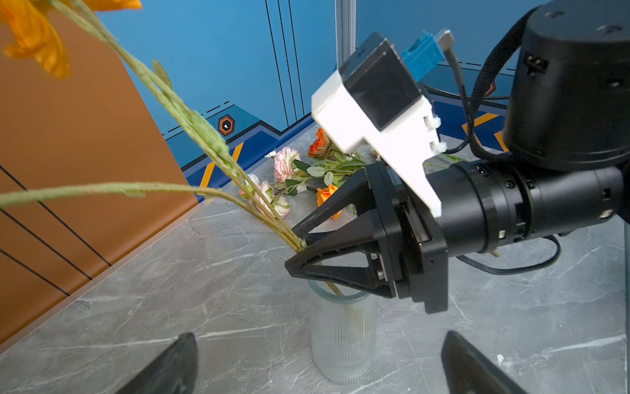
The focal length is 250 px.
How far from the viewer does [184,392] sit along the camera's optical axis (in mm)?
84

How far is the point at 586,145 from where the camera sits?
114mm

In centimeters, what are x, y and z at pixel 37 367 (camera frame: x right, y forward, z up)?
(-40.4, 37.0, -23.3)

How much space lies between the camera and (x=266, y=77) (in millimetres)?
642

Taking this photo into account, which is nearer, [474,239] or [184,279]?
[474,239]

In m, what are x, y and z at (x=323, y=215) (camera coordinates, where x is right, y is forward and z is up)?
(0.006, 0.191, -0.013)

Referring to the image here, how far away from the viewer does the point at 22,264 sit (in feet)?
1.336

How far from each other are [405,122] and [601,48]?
73mm

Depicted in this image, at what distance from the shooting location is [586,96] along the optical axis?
0.103 meters

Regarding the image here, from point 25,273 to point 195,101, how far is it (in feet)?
1.276

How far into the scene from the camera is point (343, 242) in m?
0.158

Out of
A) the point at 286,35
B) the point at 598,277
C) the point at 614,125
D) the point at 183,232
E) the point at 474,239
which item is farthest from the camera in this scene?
the point at 286,35

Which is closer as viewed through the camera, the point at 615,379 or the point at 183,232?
the point at 615,379

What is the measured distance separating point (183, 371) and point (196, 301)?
1.253ft

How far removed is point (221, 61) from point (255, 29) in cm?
10.8

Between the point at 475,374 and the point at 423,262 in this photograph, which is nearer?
the point at 475,374

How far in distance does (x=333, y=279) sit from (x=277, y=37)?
61.5cm

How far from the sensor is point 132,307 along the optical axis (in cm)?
42.1

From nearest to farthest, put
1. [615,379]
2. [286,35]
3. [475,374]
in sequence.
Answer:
[475,374] → [615,379] → [286,35]

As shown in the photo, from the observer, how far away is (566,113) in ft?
0.364

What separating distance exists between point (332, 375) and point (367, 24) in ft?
2.659

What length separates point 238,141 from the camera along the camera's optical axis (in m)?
0.641

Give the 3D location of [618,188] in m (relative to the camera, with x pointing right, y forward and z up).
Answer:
(0.171, 0.137, 0.004)
